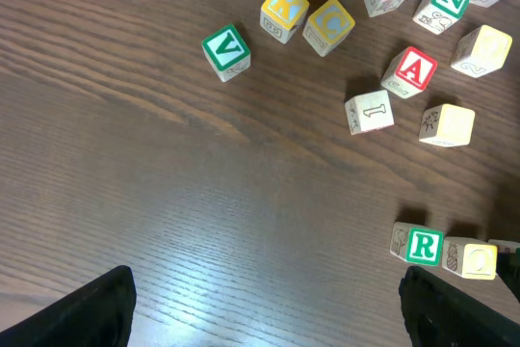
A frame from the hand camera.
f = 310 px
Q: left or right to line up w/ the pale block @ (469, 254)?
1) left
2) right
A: 2
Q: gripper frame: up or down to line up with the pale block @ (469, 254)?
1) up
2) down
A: 2
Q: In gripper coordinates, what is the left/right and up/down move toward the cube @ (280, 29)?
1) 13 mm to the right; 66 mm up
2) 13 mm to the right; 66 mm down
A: 1
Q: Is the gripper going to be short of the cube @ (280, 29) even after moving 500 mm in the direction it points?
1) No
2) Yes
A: 1
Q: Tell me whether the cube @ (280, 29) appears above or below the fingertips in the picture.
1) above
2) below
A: 1
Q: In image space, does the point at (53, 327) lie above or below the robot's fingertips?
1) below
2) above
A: 1
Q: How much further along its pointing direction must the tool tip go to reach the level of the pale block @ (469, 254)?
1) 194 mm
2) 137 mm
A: 2
